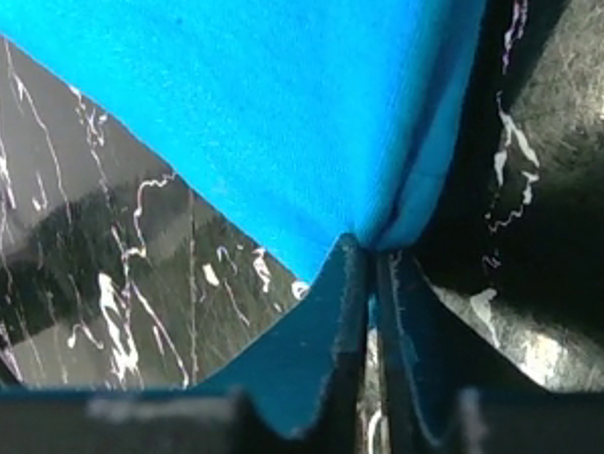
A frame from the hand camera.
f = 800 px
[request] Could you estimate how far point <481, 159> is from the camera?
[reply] 0.124 meters
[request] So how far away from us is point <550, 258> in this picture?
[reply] 0.121 meters
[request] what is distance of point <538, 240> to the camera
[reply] 0.121 meters
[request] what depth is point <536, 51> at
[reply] 0.107 meters
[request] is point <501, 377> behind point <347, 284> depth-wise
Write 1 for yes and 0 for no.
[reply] 0
